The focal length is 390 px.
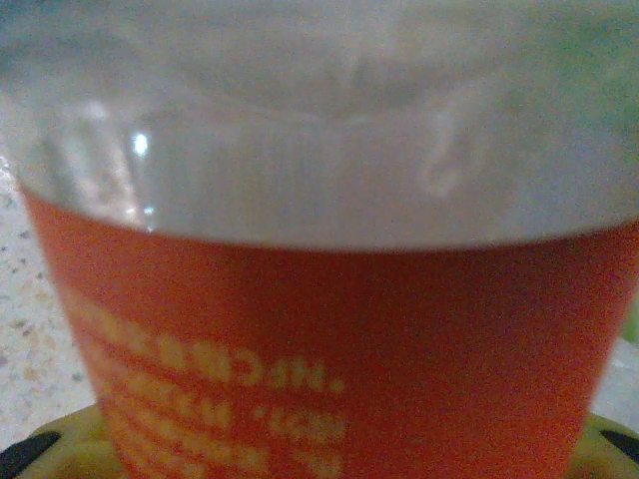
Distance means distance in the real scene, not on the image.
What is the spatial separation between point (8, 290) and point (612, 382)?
19.5cm

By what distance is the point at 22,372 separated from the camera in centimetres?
9.7

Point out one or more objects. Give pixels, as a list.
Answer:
- orange-red-labelled bottle [329, 329]

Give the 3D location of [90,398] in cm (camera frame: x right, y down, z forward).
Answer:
(-6.1, 4.1, 10.3)

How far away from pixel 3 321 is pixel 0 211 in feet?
0.09

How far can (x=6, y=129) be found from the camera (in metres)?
0.08

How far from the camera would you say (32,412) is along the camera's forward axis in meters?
0.10

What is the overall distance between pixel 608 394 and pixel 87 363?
6.97 inches

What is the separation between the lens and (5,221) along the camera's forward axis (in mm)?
83

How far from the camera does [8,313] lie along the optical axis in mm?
91

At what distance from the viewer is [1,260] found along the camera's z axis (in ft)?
0.28

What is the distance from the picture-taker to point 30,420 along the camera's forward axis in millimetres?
102

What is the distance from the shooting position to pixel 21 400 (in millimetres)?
99

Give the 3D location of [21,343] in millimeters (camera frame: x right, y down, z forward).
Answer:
(-73, 24, 94)
